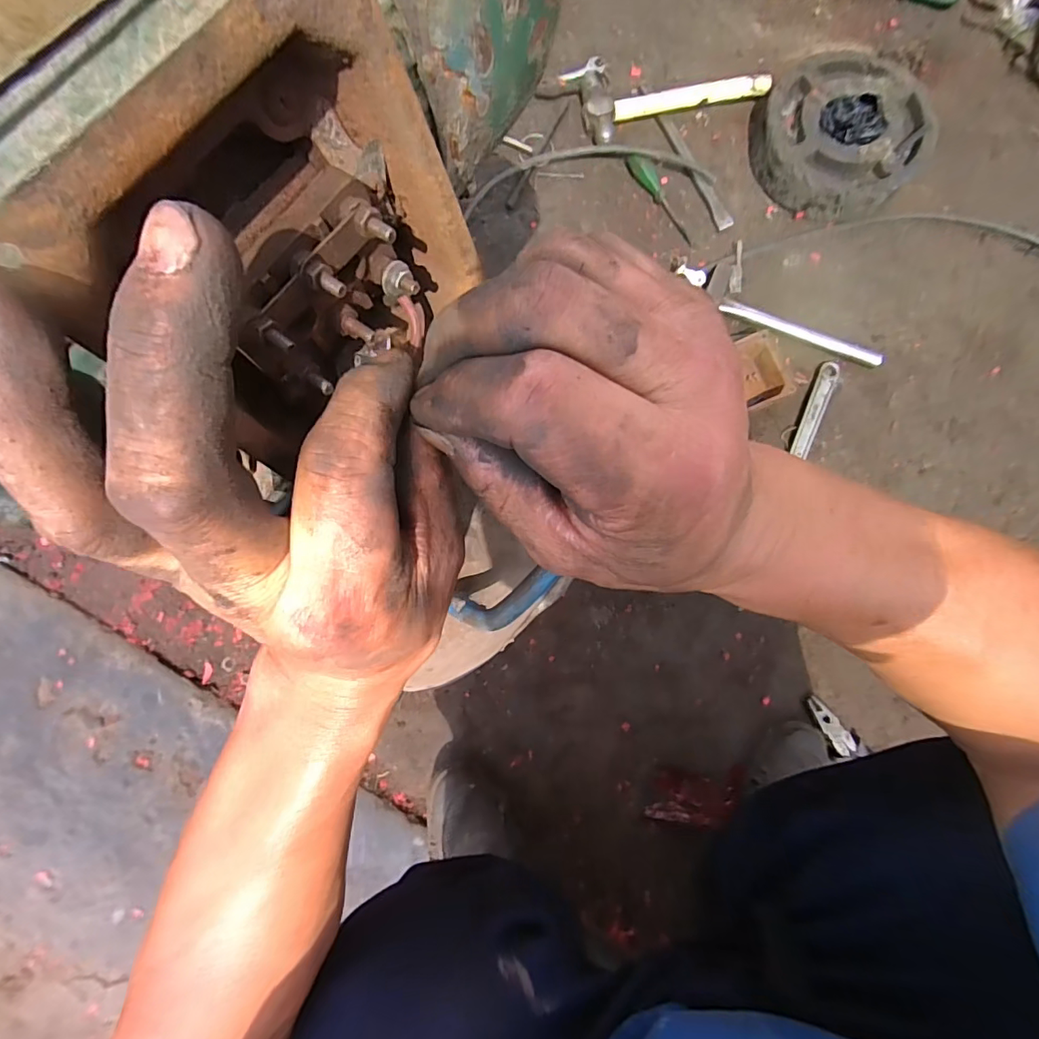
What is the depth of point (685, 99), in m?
0.769
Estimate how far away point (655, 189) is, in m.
0.761
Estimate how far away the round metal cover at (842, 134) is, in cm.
76.3
